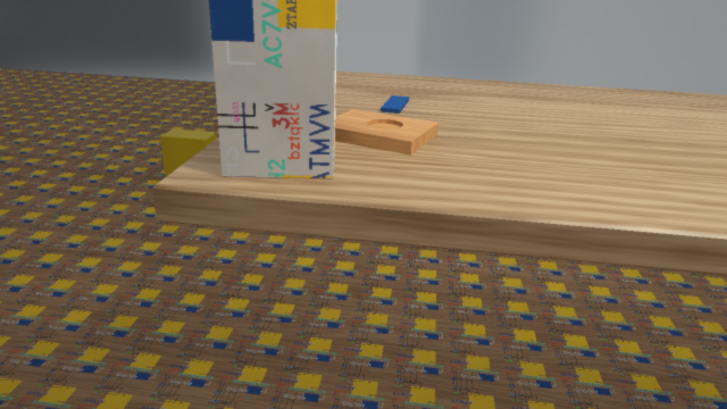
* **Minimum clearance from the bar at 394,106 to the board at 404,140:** 5.3cm
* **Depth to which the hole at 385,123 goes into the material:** 0.4cm
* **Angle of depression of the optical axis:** 24°
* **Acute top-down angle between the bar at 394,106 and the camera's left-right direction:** 76°
